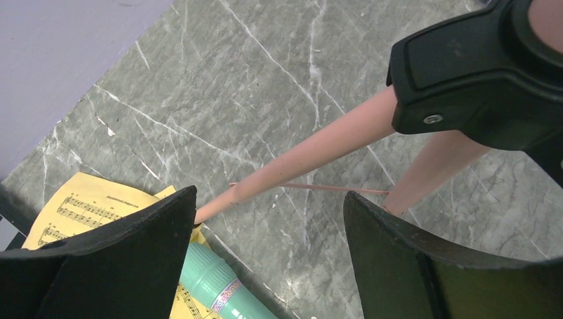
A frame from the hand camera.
If a tool must reach the mint-green tube seen at (210, 280) from the side facing the yellow sheet music seen at (92, 201), is that left or right, from the camera's view?
A. left B. right
A
To crop this photo so the yellow sheet music seen at (92, 201) stays in but the mint-green tube seen at (210, 280) is cut off, which side should I trim from, right or left?
A. right B. left
A
